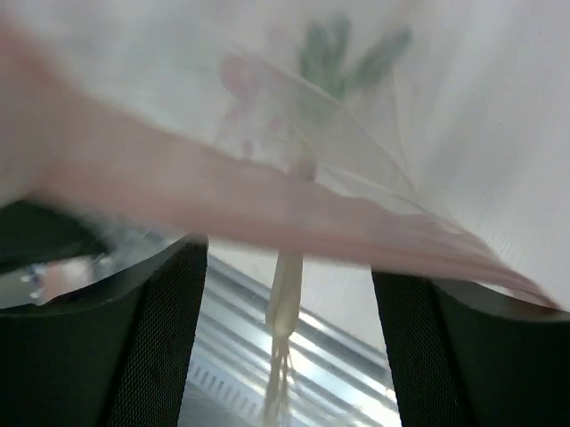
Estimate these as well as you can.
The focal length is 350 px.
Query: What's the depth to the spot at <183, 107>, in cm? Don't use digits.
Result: forty-one centimetres
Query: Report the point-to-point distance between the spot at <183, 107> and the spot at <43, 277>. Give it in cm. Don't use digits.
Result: twenty-four centimetres
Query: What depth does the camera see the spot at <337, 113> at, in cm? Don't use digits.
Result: thirty-seven centimetres
